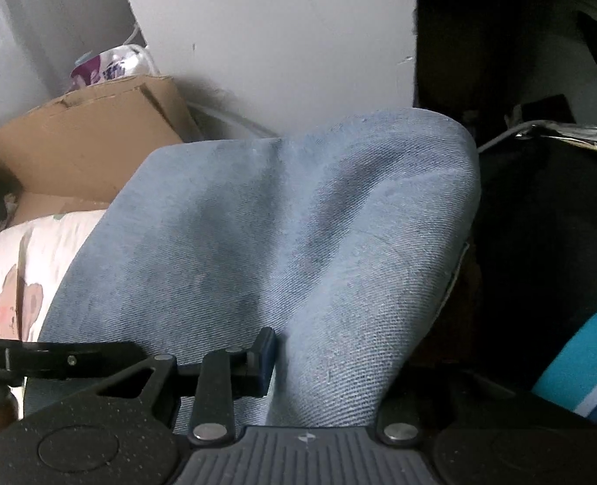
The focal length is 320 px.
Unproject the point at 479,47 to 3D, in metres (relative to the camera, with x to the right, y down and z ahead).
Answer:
(0.244, -0.273, 0.335)

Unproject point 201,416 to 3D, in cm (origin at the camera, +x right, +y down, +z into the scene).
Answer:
(-2.1, 3.7, 6.0)

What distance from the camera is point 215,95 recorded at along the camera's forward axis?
0.294 meters

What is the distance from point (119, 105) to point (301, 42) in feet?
0.659

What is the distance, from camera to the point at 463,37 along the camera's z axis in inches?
13.25

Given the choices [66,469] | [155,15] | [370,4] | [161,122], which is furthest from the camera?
[161,122]

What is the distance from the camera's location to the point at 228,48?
0.811 ft

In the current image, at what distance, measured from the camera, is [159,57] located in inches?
10.42

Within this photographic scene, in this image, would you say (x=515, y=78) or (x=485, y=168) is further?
(x=515, y=78)

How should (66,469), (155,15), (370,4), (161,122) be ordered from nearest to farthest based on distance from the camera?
(66,469)
(370,4)
(155,15)
(161,122)

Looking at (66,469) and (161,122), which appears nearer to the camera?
(66,469)

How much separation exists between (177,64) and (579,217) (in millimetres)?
382

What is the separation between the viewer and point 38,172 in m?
0.527

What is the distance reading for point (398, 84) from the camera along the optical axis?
242mm

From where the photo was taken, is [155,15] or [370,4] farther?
[155,15]

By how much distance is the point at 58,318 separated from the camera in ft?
0.473

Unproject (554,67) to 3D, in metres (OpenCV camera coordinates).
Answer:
(0.320, -0.231, 0.269)

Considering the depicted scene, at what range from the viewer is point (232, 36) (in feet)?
0.775

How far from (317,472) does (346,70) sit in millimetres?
274

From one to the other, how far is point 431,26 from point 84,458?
1.653ft

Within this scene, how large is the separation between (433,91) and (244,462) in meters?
0.524

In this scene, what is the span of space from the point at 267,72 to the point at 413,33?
130 millimetres

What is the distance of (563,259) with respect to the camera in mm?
175
